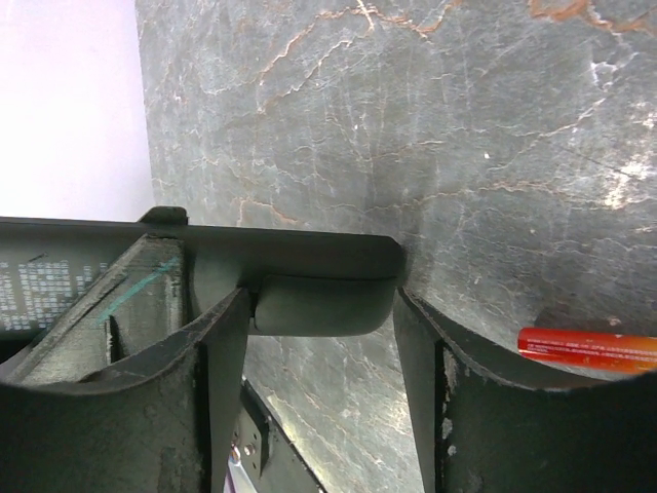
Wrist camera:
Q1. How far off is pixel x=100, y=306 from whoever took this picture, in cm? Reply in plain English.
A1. Relative to the camera, pixel x=100, y=306 sits at a depth of 12.9 cm.

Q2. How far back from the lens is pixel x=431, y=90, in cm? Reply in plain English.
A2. Looking through the camera, pixel x=431, y=90 is about 14.8 cm away.

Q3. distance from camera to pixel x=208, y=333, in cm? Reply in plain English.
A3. Pixel x=208, y=333 has a depth from the camera of 9.9 cm.

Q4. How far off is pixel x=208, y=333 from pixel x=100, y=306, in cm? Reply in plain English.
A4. The estimated distance from pixel x=208, y=333 to pixel x=100, y=306 is 5.3 cm.

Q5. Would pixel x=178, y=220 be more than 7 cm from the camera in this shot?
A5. Yep.

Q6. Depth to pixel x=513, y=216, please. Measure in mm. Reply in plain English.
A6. In this image, the depth of pixel x=513, y=216 is roughly 132 mm.

